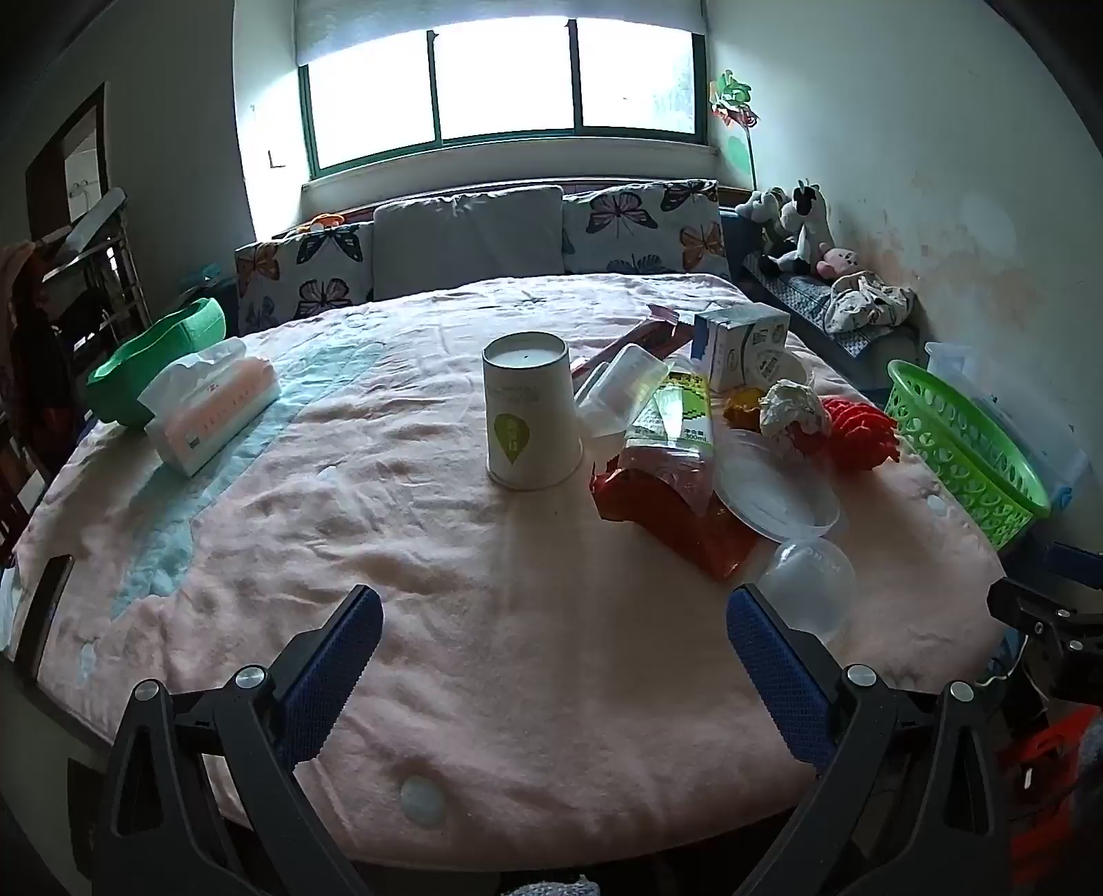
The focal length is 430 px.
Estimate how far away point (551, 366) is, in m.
0.238
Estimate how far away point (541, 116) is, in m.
1.564
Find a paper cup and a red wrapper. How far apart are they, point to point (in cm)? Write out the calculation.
Paper cup: at (534, 449), depth ≈ 26.3 cm
Red wrapper: at (714, 542), depth ≈ 22.1 cm
Offset in the image plane ≈ 11.4 cm
Depth offset = 26.3 - 22.1 = 4.2 cm
Total distance = √(offset in the image plane² + depth offset²) = √(11.4² + 4.2²) = 12.1 cm
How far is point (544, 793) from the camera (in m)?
0.138
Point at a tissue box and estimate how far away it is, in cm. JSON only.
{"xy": [741, 340], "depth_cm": 33.4}
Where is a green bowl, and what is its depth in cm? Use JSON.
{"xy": [197, 334], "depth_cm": 39.4}
